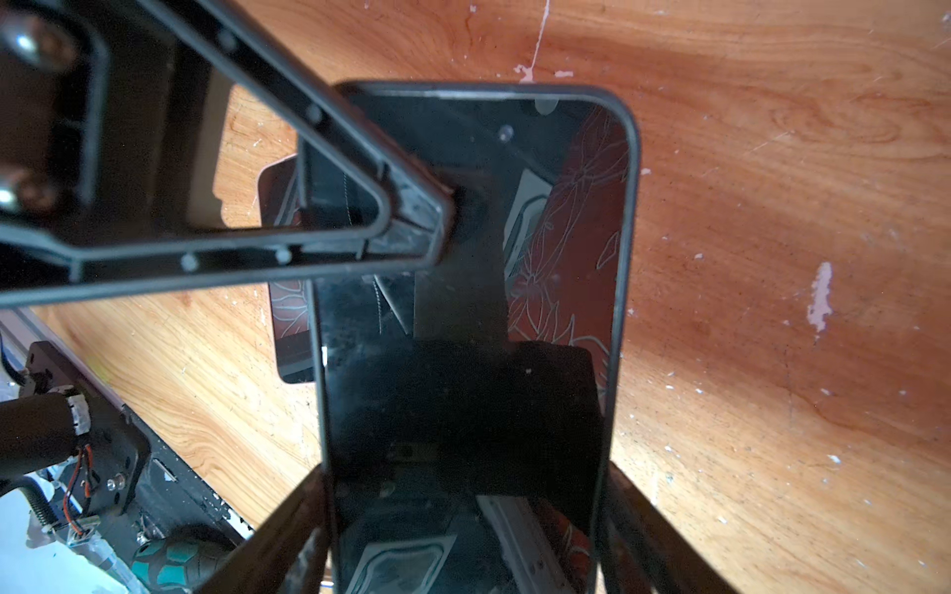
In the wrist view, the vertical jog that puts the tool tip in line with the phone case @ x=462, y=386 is 31mm up.
